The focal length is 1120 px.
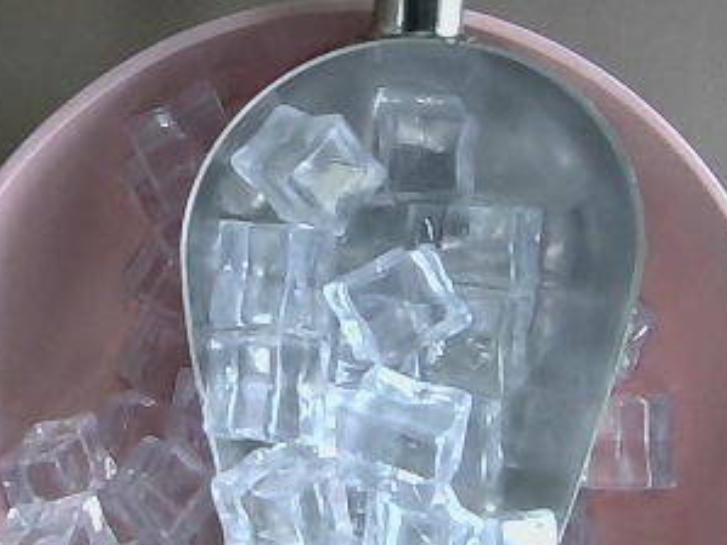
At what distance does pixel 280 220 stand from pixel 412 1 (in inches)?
2.21

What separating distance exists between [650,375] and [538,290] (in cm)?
6.1

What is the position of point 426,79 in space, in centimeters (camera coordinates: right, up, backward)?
(1.3, 4.0, -23.6)

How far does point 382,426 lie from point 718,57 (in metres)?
0.187

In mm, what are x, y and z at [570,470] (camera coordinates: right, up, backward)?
(46, -45, -262)

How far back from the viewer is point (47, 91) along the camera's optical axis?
326 millimetres

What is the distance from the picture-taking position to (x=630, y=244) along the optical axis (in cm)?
24.6

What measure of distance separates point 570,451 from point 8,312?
0.445ft

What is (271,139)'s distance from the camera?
0.239m

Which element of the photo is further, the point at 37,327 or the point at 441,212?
the point at 37,327

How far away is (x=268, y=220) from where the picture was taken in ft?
0.815

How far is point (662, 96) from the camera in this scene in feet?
1.181

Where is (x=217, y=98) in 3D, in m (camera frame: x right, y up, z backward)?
(-0.035, 0.042, -0.268)

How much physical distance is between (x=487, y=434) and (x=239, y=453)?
5.6cm

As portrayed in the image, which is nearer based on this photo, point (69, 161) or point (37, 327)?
point (69, 161)

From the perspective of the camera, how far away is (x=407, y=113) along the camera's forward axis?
0.243 meters

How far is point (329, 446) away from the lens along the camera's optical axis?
251 mm

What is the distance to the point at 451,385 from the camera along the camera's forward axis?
25.3 centimetres

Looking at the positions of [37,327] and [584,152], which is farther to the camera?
[37,327]

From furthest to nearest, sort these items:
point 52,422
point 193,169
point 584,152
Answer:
point 52,422 > point 193,169 > point 584,152

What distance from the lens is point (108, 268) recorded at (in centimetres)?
30.6

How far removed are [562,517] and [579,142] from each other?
8.6 centimetres

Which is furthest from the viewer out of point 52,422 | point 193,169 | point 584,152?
point 52,422
